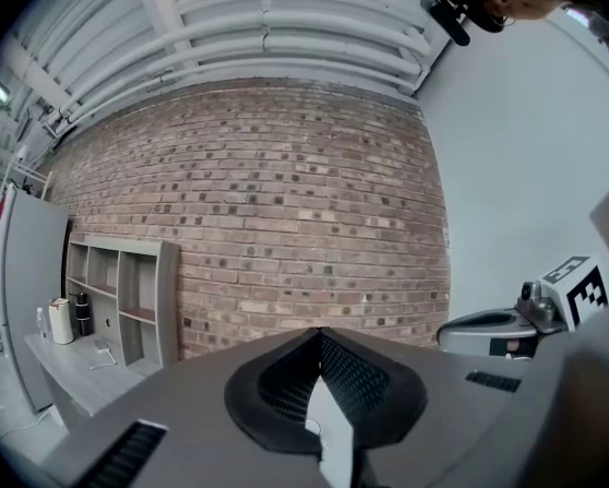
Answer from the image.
Judge whether the point at x=381, y=175 lies more than 58 centimeters away from the camera. Answer yes or no.
yes
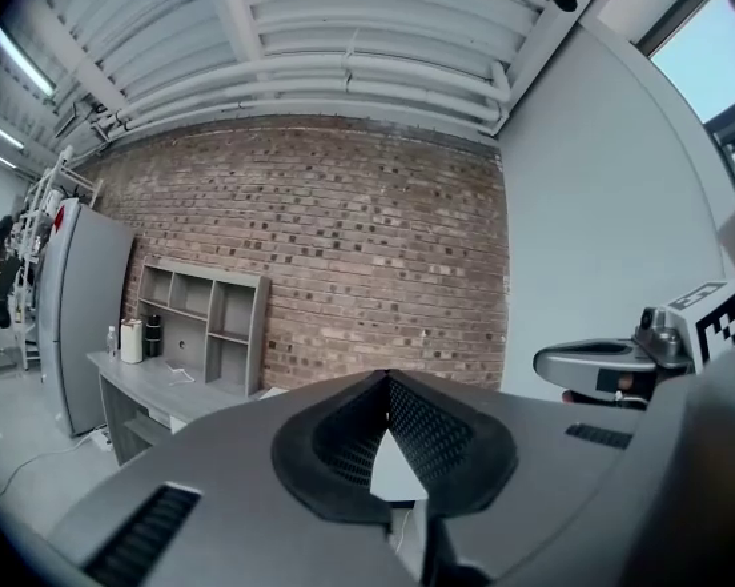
Judge whether the point at x=523, y=128 lies more than 200 centimeters away from the camera. Answer yes or no.
no
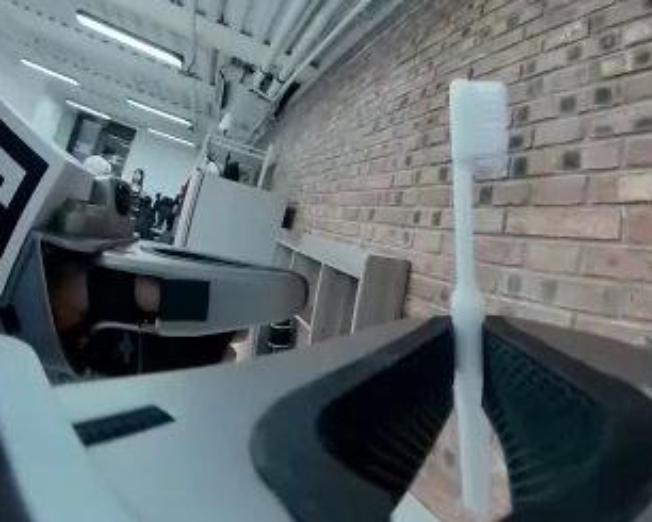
Judge whether the point at x=642, y=118 lies more than 10 centimeters away from the camera. Answer yes or no.
yes
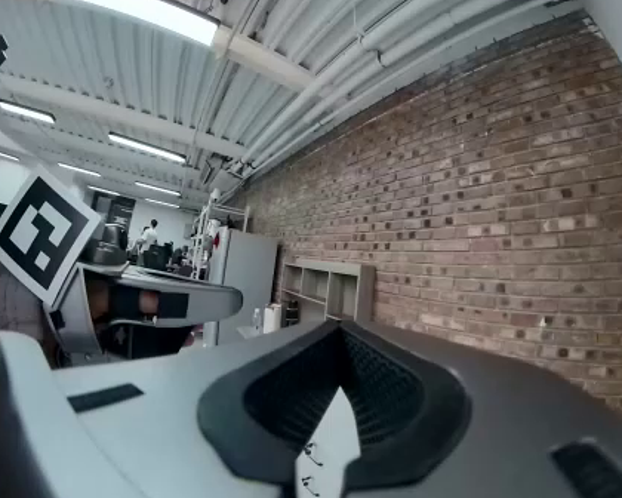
Judge whether the point at x=206, y=288 lies more than 8 centimeters away from the camera. Answer yes or no.
yes
